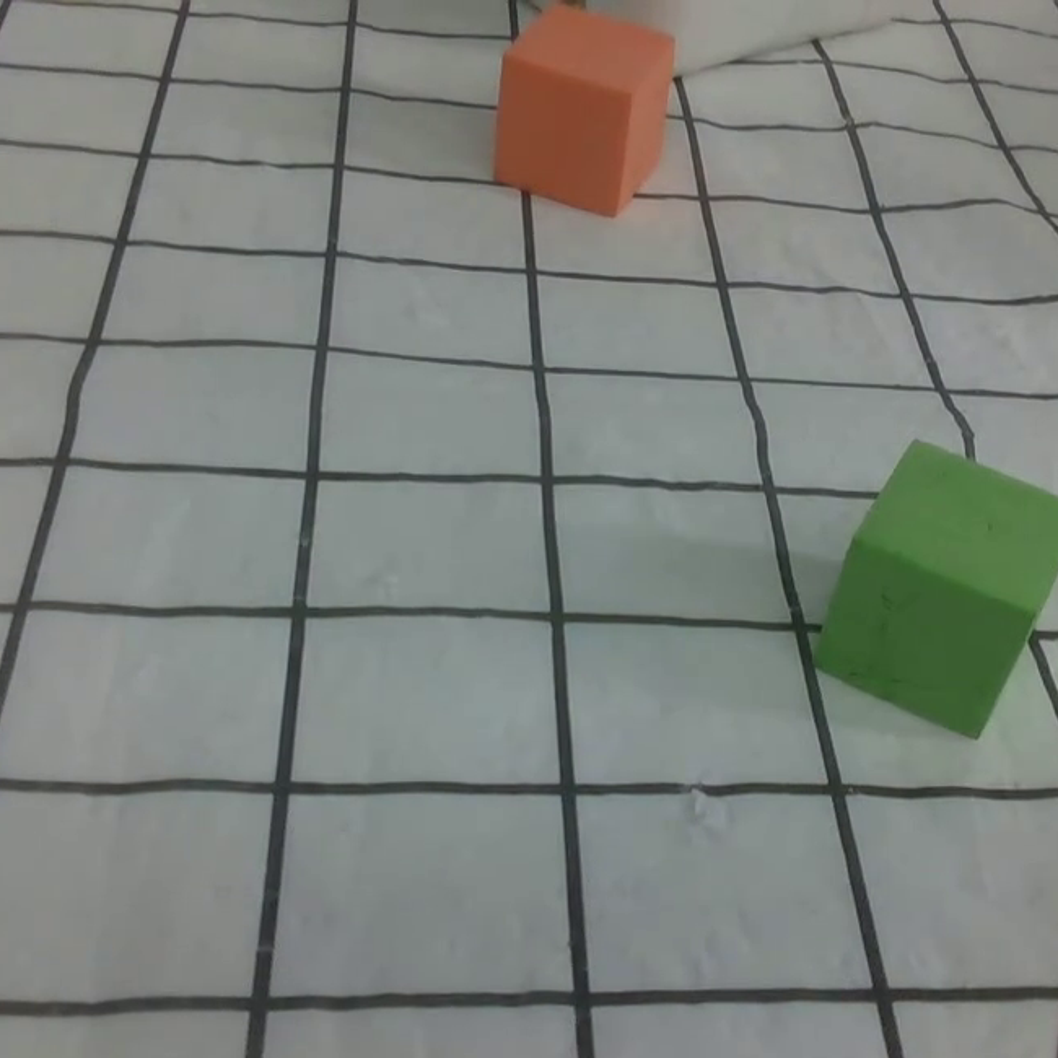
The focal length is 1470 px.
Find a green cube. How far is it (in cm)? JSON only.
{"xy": [966, 534], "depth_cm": 26.2}
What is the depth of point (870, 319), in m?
0.37
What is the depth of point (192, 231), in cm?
35.7
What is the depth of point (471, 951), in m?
0.23
